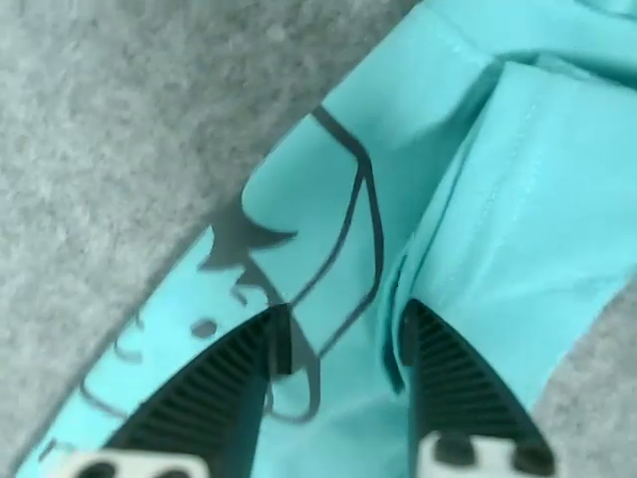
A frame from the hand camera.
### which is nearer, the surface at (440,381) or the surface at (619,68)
The surface at (440,381)

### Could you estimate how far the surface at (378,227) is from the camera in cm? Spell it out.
Fourteen centimetres

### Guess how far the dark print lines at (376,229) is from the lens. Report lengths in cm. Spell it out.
Fourteen centimetres

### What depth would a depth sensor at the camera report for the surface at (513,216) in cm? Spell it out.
Thirteen centimetres

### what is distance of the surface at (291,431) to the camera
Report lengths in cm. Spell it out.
Sixteen centimetres

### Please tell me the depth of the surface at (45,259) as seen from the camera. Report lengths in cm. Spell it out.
Sixteen centimetres

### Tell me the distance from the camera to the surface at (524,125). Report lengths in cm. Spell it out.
Twelve centimetres

